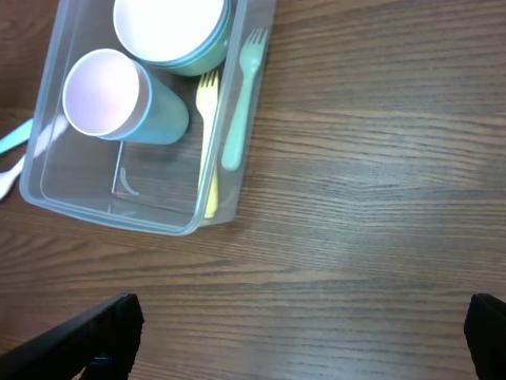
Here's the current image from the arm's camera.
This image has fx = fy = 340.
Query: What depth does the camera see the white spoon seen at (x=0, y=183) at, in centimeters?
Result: 43.6 cm.
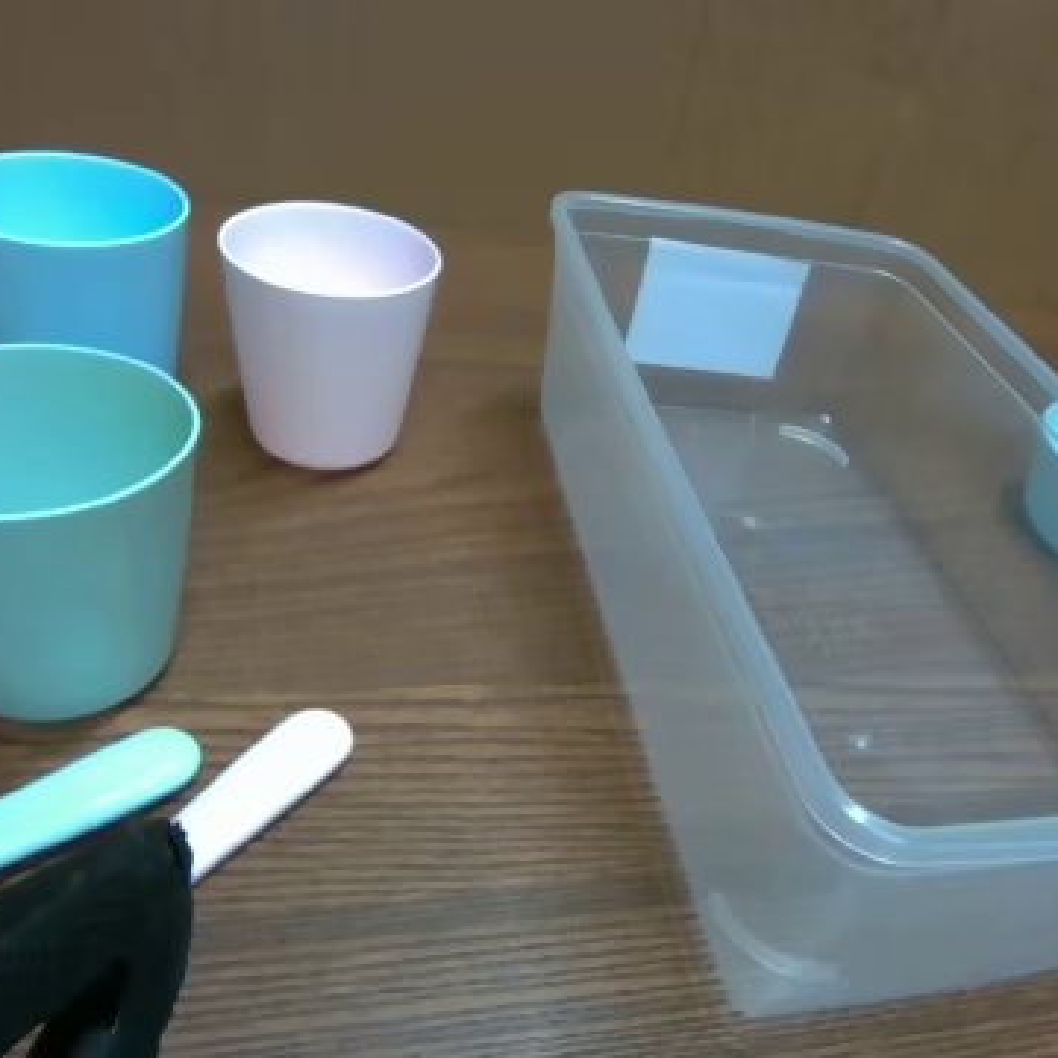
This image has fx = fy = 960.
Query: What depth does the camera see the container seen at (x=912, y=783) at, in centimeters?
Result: 32.6 cm.
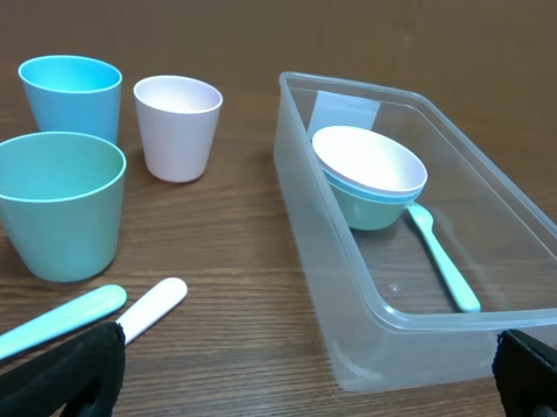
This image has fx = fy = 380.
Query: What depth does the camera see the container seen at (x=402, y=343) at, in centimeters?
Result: 19.8 cm.
